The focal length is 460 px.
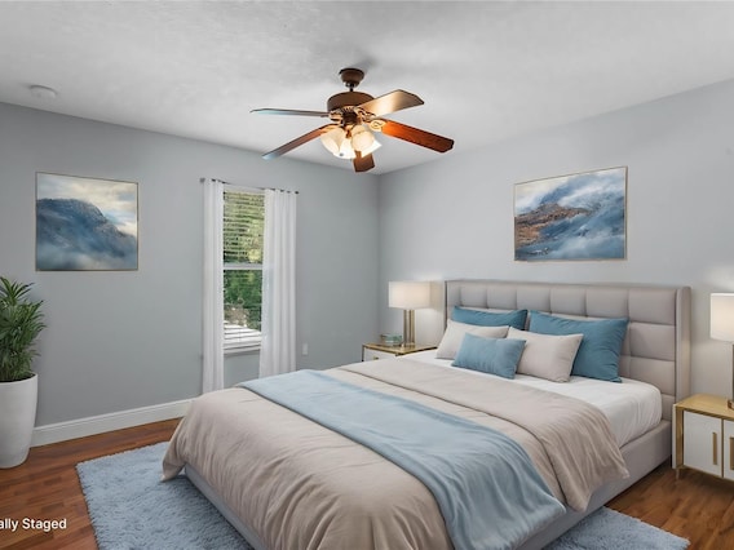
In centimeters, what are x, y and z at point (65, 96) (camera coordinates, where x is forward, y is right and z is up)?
(320, -214, 127)

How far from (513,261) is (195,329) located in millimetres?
3062

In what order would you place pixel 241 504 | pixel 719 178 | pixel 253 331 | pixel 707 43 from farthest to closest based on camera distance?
1. pixel 253 331
2. pixel 719 178
3. pixel 707 43
4. pixel 241 504

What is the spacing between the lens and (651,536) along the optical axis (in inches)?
90.8

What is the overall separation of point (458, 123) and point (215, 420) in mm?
2929

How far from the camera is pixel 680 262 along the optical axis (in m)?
3.24

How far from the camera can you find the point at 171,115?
11.8 ft

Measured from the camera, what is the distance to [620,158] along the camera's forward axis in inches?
139

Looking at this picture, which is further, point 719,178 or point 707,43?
point 719,178

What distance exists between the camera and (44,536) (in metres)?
2.34

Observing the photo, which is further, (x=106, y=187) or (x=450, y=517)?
(x=106, y=187)

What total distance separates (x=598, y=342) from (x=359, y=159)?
214 centimetres

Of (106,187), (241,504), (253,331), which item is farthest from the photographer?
(253,331)

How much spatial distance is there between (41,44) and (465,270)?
150 inches

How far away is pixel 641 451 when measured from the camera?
286cm

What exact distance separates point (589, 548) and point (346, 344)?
138 inches

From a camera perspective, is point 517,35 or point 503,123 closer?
point 517,35

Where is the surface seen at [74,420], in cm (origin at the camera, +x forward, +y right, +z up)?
(364, -236, -117)

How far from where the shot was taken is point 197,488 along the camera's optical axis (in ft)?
9.09

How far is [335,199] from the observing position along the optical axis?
5.31 m

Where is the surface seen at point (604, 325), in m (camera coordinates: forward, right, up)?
(3.35, 1.73, -0.37)

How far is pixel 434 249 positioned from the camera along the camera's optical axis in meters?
5.04

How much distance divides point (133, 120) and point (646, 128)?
13.1 ft
